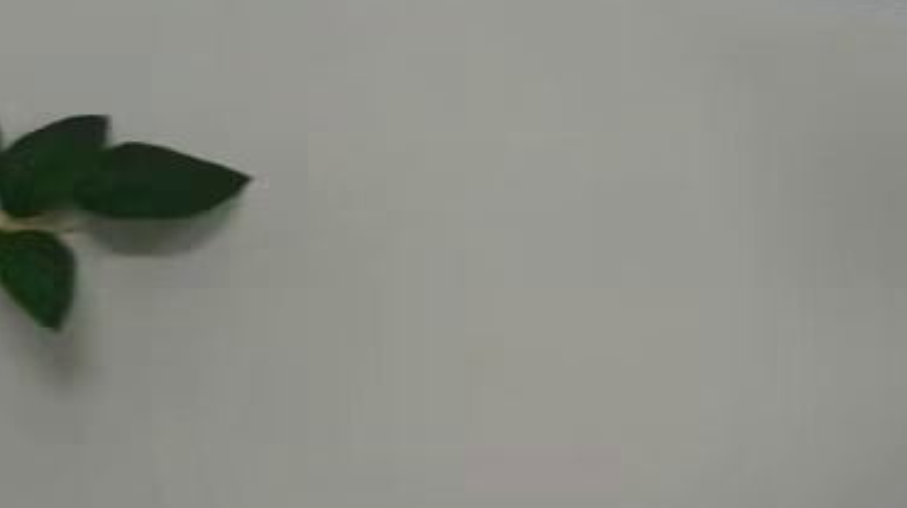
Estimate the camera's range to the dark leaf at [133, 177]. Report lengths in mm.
Close to 383 mm.
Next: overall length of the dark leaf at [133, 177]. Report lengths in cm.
It's 7.0 cm long.
